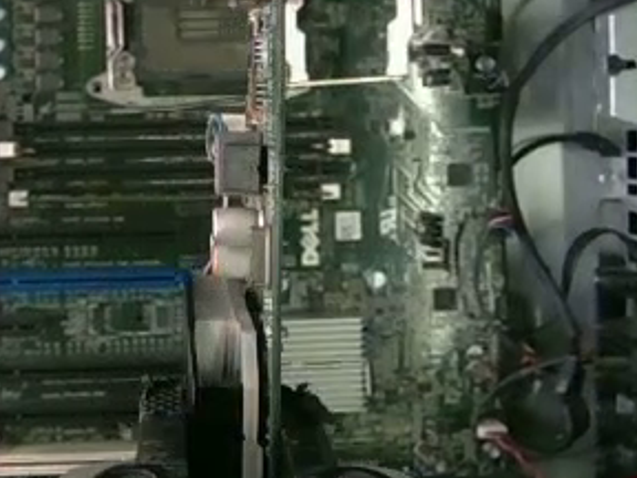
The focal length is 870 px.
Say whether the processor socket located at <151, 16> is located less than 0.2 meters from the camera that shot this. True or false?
False
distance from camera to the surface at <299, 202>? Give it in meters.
0.41 meters
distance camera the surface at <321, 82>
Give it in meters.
0.38 meters
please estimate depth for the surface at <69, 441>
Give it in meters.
0.40 meters
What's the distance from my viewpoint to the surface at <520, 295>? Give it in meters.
0.44 meters
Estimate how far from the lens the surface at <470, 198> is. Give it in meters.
0.42 meters
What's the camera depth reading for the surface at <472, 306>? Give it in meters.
0.43 meters
